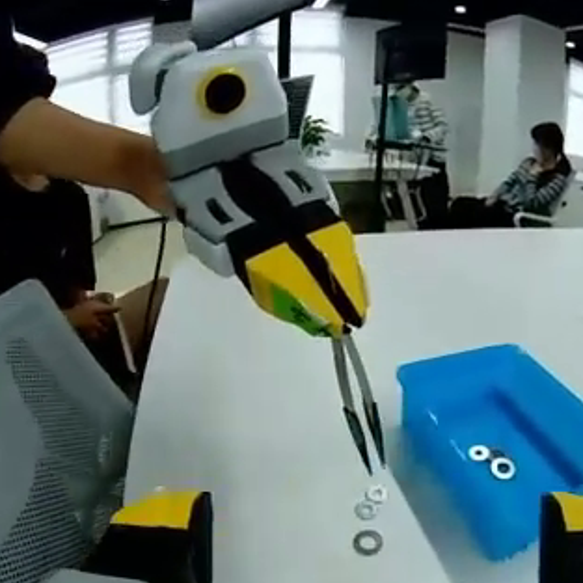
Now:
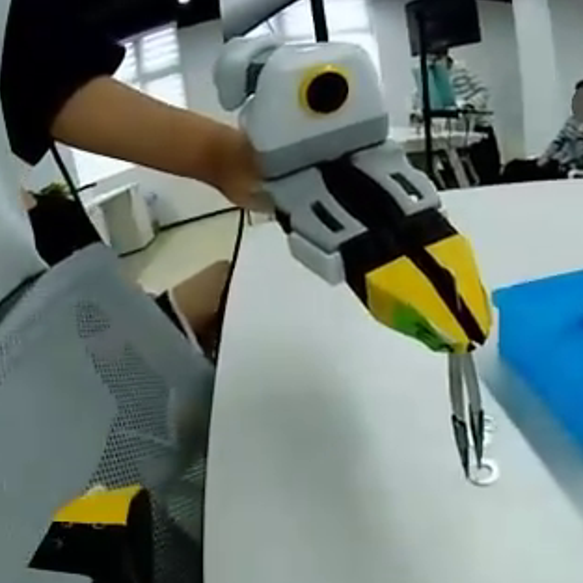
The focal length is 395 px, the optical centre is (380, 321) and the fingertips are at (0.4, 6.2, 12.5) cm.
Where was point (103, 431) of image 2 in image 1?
[30, 470]
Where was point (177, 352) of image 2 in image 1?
[101, 391]
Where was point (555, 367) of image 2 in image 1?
[455, 444]
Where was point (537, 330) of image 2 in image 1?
[443, 402]
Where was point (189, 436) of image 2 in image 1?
[109, 474]
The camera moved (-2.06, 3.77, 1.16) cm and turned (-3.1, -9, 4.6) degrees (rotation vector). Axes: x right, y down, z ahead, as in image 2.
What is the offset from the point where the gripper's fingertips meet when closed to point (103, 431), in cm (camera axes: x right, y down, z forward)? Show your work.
In image 1: (30, 470)
Lens distortion: too large to triangulate
Estimated depth ≈ 21.2 cm
Right of the camera ≈ -18.8 cm
Down from the camera ≈ 7.5 cm
From the fingertips = (right, down, depth) - fingertips = (-18.8, 7.5, 21.2) - (0.4, 6.2, 12.5) = (-19.2, 1.3, 8.7) cm
Would closing now pinch that exact spot? no
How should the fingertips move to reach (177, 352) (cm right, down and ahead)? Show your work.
In image 1: (101, 391)
Lens distortion: too large to triangulate
Estimated depth ≈ 31.3 cm
Right of the camera ≈ -17.7 cm
Down from the camera ≈ 2.8 cm
From the fingertips = (right, down, depth) - fingertips = (-17.7, 2.8, 31.3) - (0.4, 6.2, 12.5) = (-18.1, -3.4, 18.8) cm
Would closing now pinch that exact spot? no
